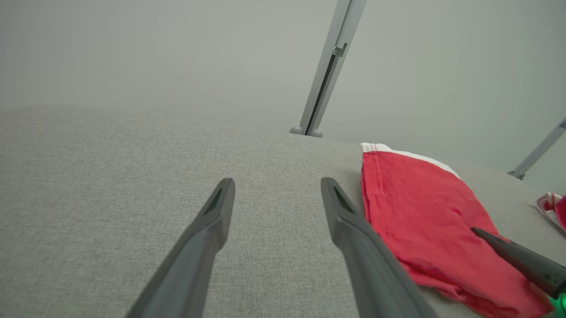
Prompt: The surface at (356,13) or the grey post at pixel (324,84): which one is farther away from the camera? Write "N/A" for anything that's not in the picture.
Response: the grey post at pixel (324,84)

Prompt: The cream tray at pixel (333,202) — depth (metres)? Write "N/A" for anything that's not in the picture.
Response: N/A

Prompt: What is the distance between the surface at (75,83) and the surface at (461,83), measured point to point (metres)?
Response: 1.137 metres

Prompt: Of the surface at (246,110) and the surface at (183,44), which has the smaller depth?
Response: the surface at (183,44)

